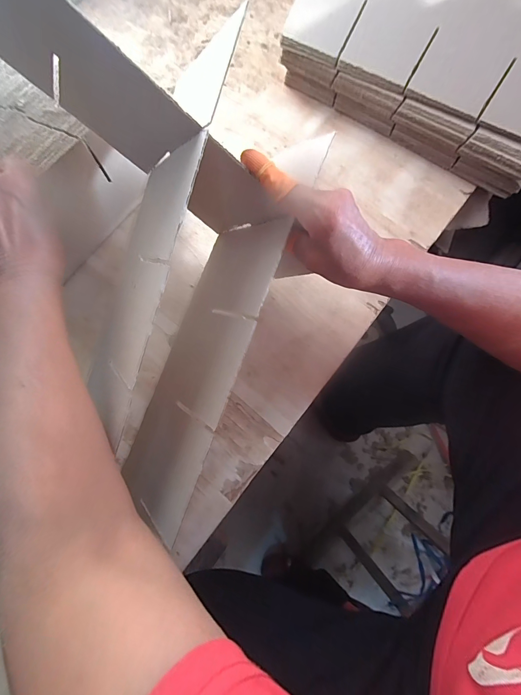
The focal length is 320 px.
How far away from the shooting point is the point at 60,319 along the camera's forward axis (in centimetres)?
23.4

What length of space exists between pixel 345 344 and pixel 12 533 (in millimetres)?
359

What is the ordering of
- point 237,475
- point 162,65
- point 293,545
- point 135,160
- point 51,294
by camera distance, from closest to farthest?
point 51,294 < point 135,160 < point 237,475 < point 162,65 < point 293,545

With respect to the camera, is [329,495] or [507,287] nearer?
[507,287]

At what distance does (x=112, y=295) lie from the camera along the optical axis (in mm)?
415

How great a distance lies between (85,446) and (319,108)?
552mm

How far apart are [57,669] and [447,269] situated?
1.117 ft

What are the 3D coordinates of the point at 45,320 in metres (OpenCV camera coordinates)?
(-0.161, -0.021, 0.224)

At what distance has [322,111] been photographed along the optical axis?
1.551 feet

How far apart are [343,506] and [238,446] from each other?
1.426 feet

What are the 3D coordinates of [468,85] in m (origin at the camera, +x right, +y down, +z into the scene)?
(0.257, -0.328, 0.392)

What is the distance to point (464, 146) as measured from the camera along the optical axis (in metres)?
0.420

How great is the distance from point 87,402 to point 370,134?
52.7 centimetres

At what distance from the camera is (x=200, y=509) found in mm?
379

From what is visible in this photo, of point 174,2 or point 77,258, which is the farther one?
point 174,2

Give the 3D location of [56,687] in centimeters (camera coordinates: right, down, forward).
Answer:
(-7.6, 12.4, 11.9)

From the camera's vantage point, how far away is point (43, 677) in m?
0.124

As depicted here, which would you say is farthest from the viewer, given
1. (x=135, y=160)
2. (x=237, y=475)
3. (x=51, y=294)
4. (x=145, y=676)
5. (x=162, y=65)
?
(x=162, y=65)

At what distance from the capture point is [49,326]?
22.4cm

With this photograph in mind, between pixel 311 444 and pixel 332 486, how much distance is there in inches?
3.70

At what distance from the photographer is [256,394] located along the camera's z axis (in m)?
0.402

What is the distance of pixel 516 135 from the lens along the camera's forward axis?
0.401 metres

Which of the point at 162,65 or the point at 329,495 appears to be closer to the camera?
the point at 162,65
